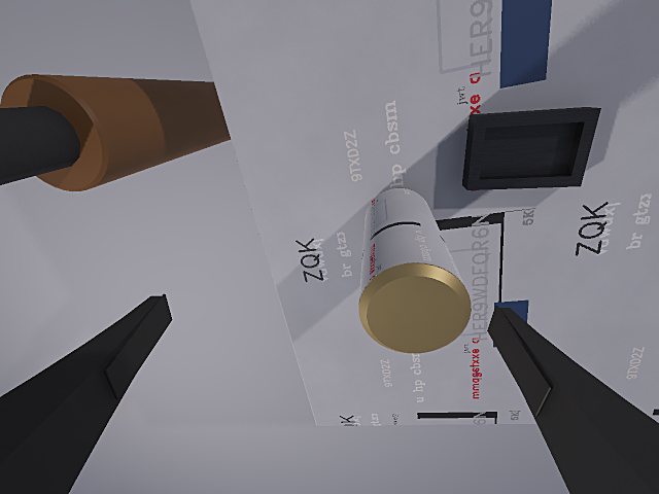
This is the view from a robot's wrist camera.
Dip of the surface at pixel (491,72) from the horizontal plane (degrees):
0°
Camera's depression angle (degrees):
63°
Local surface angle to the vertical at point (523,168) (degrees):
90°
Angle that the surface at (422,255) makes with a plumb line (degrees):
0°
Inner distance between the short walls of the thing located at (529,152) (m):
0.061 metres
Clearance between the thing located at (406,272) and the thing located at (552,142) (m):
0.029 metres
